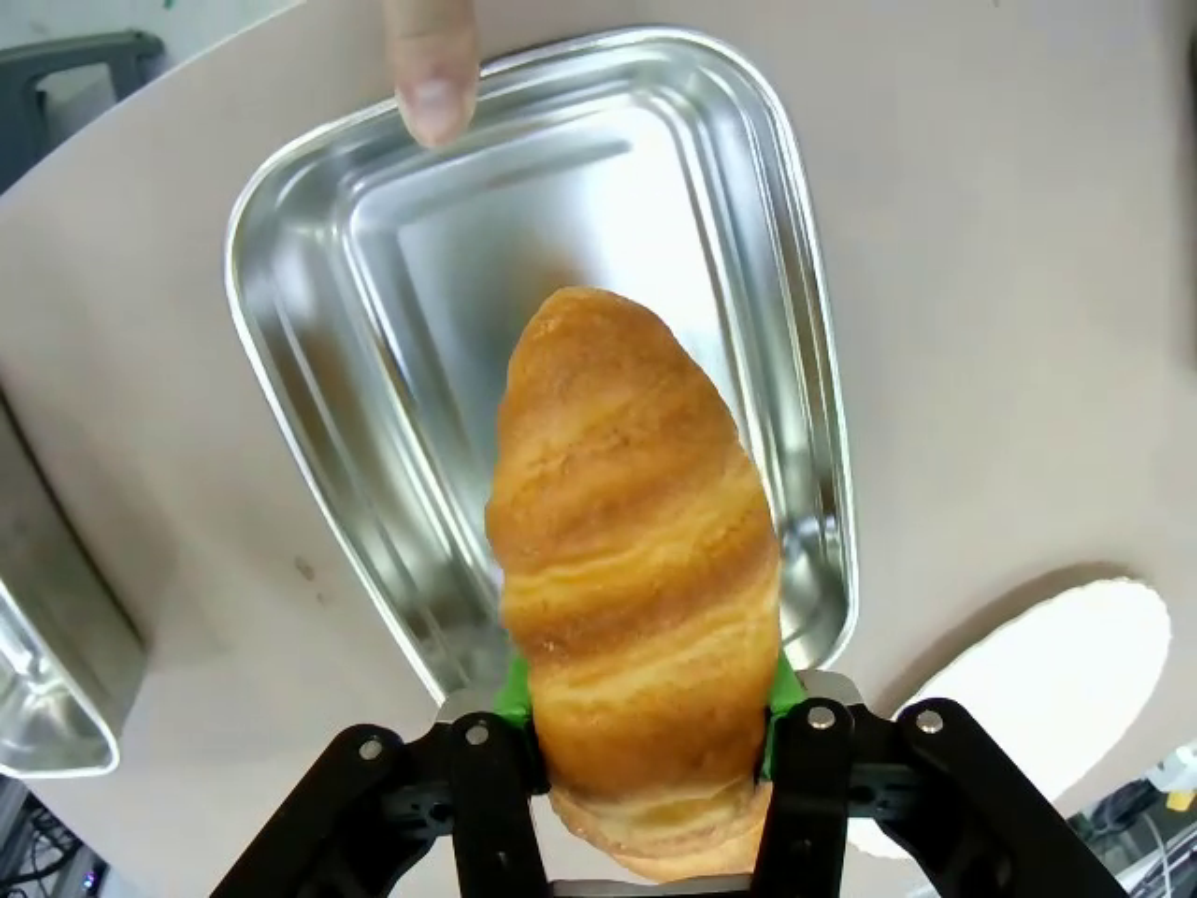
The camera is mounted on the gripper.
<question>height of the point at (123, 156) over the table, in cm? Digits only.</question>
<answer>0.0</answer>
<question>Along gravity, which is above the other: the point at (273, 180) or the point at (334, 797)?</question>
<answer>point at (334, 797)</answer>
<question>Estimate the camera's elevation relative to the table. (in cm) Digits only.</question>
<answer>19.4</answer>
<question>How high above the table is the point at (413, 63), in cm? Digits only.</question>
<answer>6.3</answer>
